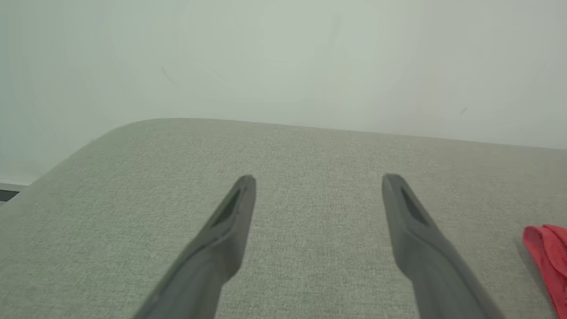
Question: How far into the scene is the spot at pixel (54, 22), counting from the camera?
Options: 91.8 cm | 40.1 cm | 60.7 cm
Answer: 60.7 cm

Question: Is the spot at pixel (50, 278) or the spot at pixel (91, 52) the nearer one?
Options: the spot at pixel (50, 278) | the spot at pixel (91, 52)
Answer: the spot at pixel (50, 278)

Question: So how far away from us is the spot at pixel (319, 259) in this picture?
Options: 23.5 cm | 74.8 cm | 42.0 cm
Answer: 23.5 cm

